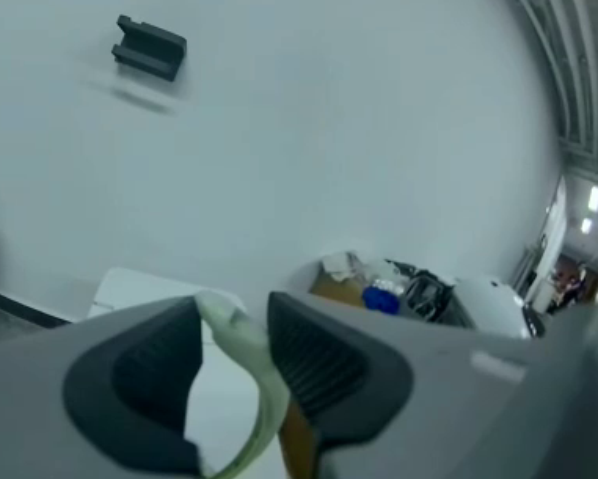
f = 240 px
between pixel (397,160) and pixel (402,307) which is further from camera
Pixel (397,160).
Give me the direct distance from pixel (402,307) to pixel (99,300). Give it in inches. Round it.
About 32 inches.
How much further from the camera does pixel (426,58) appear to be than pixel (41,74) (inches)? Round it.
About 18 inches.
What depth would a depth sensor at the camera report for pixel (99,300) (inches)? Round it.
About 17 inches.
